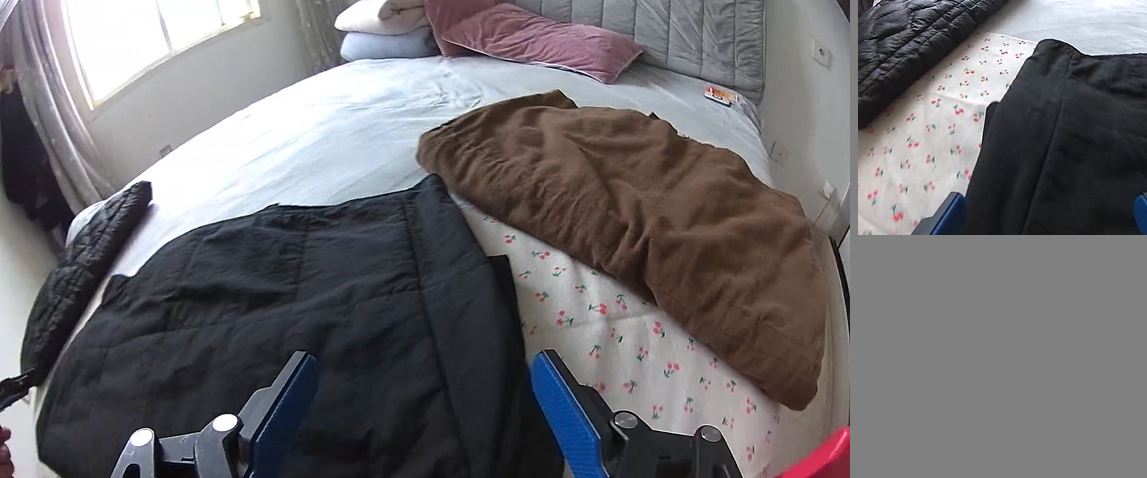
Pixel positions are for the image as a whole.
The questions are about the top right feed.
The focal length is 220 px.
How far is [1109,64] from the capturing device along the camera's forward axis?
0.937 feet

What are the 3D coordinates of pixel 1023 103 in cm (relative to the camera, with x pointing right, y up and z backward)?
(2.2, 1.5, -23.2)

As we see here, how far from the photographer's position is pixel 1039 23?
436 mm

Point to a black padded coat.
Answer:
(1131, 168)

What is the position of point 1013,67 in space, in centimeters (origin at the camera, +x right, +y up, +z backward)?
(1.6, 7.6, -33.7)

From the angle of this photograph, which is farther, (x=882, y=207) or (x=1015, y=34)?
(x=1015, y=34)

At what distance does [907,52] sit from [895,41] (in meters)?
0.038

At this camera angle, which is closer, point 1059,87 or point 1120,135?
point 1120,135

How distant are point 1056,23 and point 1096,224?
40.6 cm

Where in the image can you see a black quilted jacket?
(913, 30)

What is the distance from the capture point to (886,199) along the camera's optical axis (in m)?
0.202

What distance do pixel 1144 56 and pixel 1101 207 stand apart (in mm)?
265

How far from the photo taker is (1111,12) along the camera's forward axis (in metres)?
0.498

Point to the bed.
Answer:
[1095,5]

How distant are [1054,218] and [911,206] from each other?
140 mm

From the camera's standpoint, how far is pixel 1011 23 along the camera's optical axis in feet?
1.435

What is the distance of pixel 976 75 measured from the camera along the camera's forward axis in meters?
0.323

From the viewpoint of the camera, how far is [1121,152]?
19.0 cm

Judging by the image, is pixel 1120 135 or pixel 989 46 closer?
pixel 1120 135

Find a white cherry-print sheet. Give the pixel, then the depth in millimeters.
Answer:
(913, 139), 250 millimeters

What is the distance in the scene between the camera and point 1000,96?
294 mm
